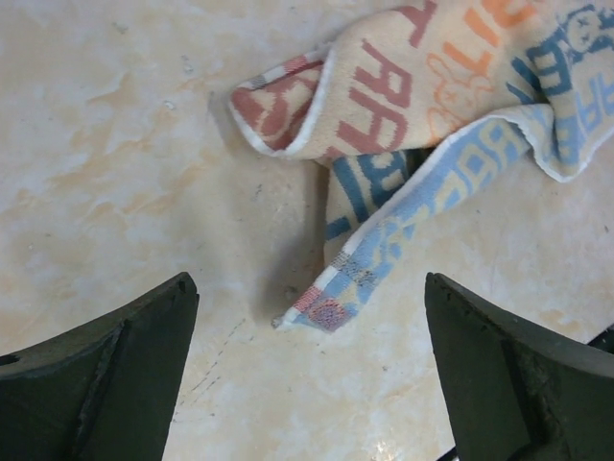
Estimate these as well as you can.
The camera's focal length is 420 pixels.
As far as I can tell, the spot at (78,389) is 0.073 meters from the camera.
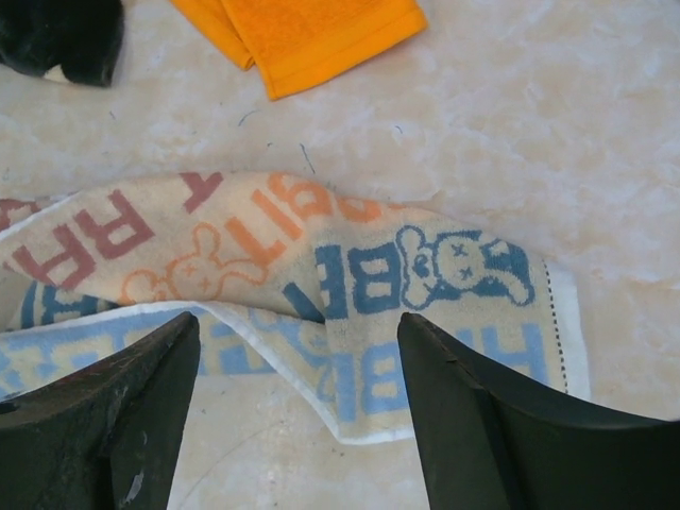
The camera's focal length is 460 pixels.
As far as I can tell, the spot at (360,456) is 0.280 meters from the camera.
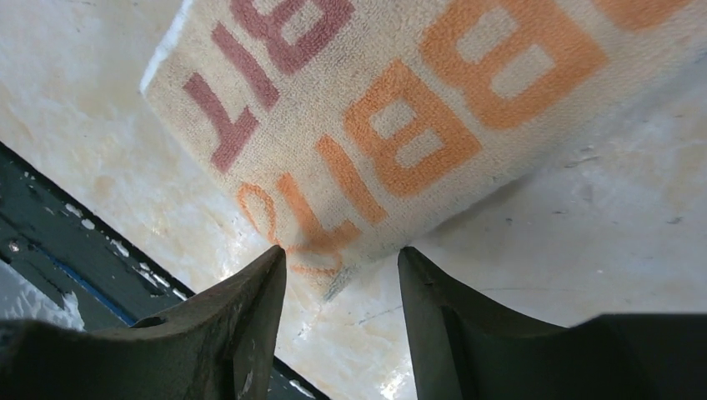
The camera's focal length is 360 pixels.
As far as I can tell, the spot at (558,240) is 0.134 meters from the camera.
